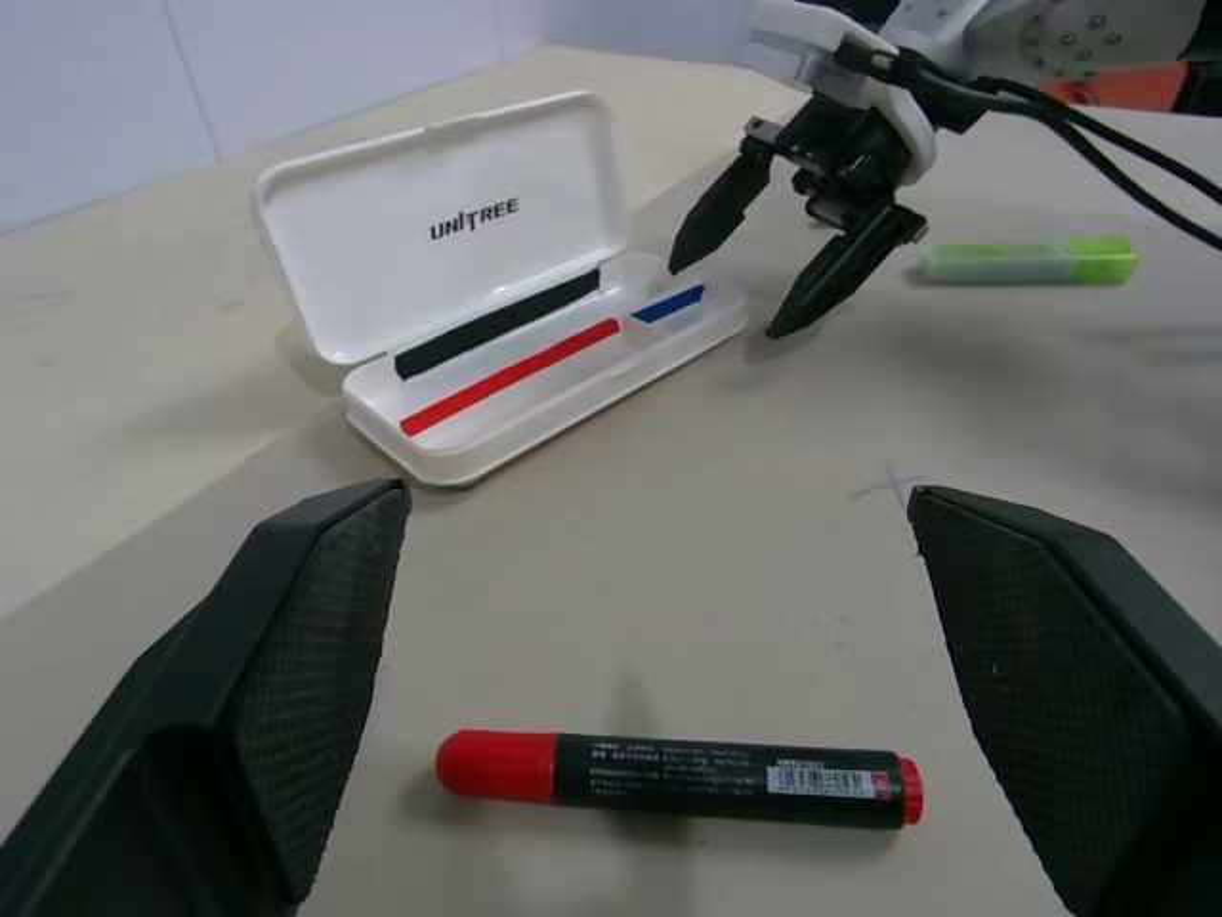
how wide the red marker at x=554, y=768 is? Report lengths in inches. 0.6 in
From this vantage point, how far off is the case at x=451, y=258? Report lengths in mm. 326 mm
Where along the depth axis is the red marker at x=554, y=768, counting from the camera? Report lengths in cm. 17.0 cm
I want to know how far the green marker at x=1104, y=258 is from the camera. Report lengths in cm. 36.7 cm
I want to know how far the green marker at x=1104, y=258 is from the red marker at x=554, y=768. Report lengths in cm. 36.4 cm
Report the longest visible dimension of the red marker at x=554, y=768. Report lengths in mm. 111 mm
